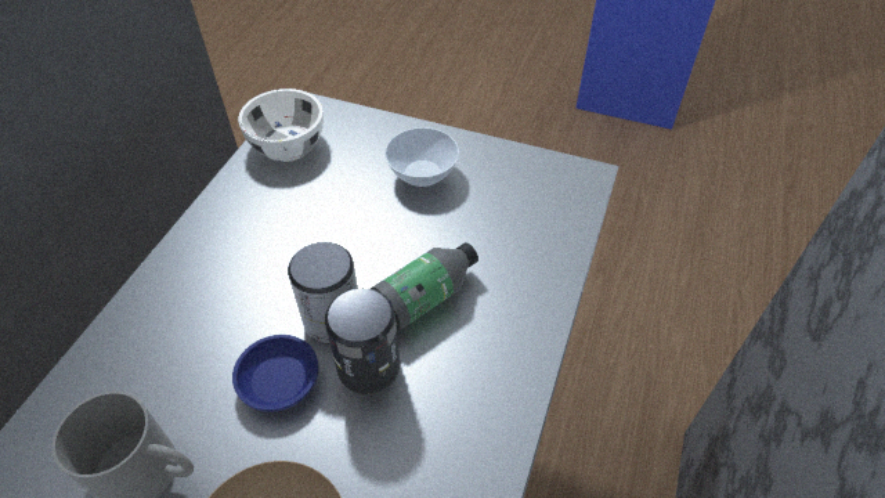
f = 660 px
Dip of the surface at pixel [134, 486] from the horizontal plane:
89 degrees
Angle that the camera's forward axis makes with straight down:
40 degrees
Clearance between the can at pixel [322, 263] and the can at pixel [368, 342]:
0.9 cm
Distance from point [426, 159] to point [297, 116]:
22.1 cm
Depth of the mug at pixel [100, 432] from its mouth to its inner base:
8.8 cm
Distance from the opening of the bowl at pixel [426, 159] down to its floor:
4.2 cm
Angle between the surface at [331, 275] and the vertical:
89 degrees
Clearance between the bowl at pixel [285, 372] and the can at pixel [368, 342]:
1.9 cm
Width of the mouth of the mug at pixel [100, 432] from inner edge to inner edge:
8.1 cm
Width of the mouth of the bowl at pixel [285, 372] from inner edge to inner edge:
8.6 cm
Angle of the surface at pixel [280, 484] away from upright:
58 degrees
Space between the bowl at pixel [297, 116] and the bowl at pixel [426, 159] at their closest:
10.7 cm
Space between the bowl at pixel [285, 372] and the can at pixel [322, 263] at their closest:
1.5 cm
